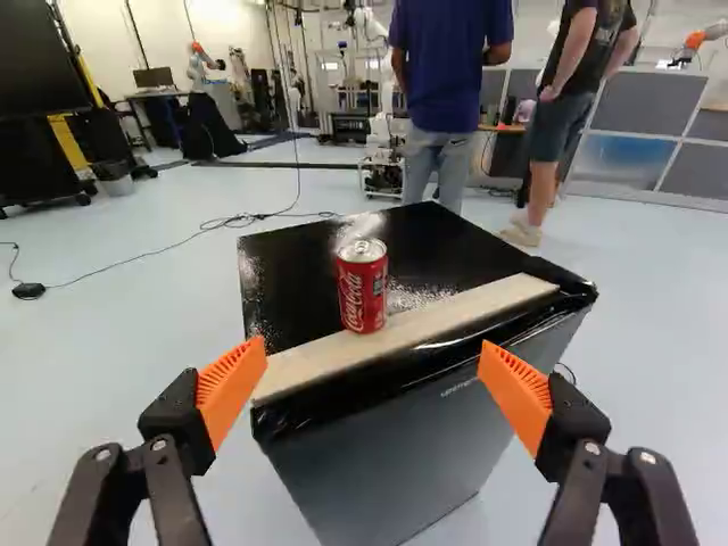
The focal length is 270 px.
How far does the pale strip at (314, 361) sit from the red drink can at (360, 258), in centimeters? 12.5 centimeters
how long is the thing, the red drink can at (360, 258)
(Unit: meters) 0.109 meters
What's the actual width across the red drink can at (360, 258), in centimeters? 5.2 centimeters
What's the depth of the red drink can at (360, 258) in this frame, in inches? 10.9 inches
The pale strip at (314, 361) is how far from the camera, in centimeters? 30.2 centimeters
